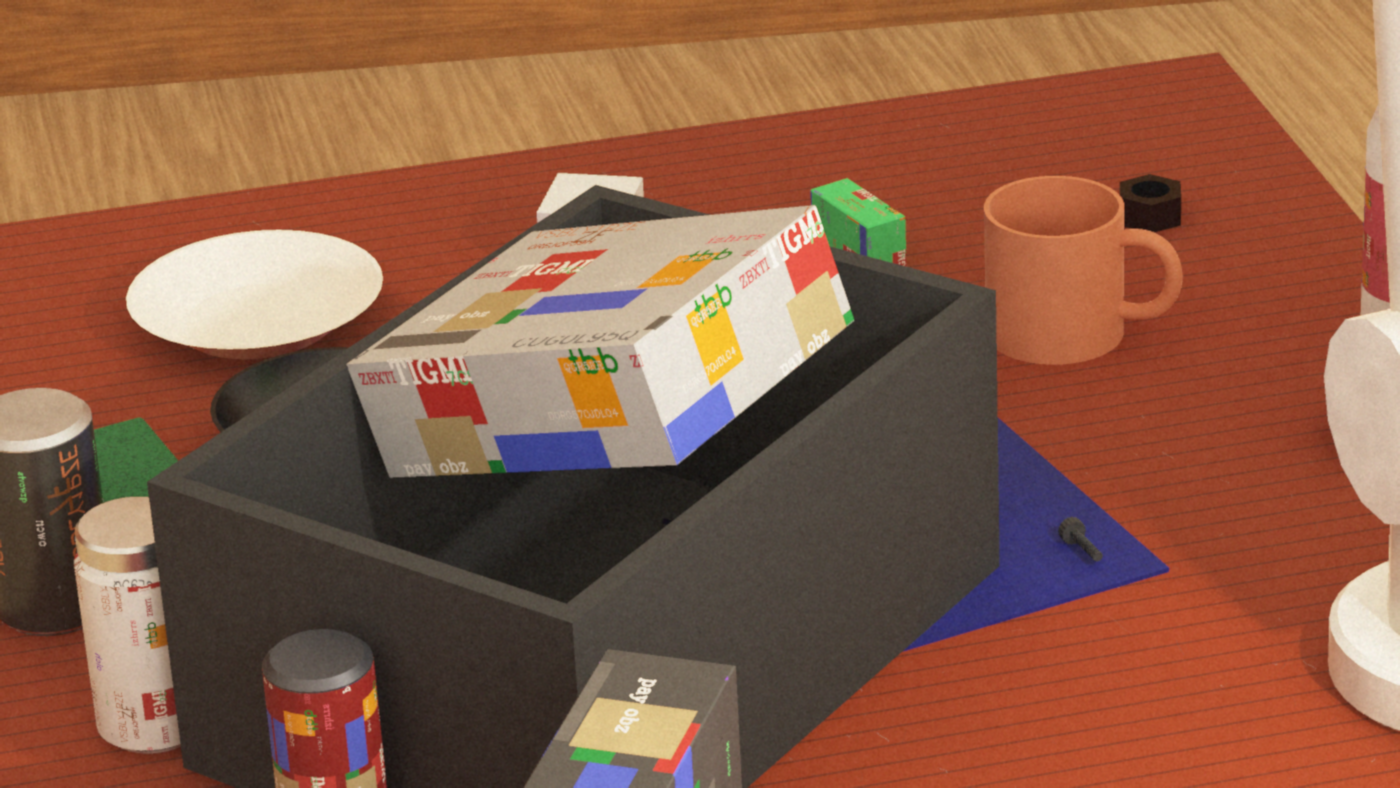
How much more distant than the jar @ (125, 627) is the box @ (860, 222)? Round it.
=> by 0.5m
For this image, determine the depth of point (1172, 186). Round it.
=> About 2.6m from the camera.
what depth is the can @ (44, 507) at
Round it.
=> Maybe 2.2m.
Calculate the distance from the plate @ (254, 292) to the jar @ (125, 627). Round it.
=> That's roughly 0.5m.
